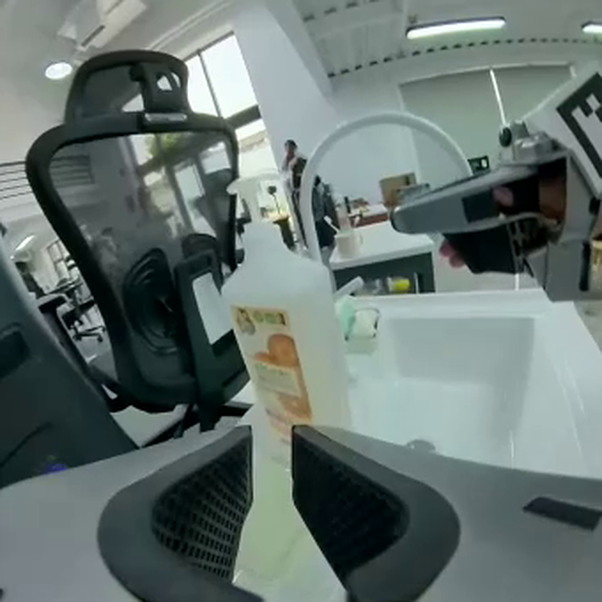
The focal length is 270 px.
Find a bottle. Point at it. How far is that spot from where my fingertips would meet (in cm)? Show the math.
Where the fingertips would meet: at (290, 421), depth ≈ 11.0 cm
Bottle: at (278, 296), depth ≈ 21.7 cm
Ahead = object depth - fingertip depth = 21.7 - 11.0 = 10.7 cm
Right of the fingertips ≈ -0.2 cm
Down from the fingertips ≈ -5.6 cm
Straight-line distance = √(ahead² + right² + down²) = √(10.7² + (-0.2)² + (-5.6)²) = 12.1 cm
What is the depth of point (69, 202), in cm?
39.8
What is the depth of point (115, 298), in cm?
53.1
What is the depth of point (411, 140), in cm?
354.8
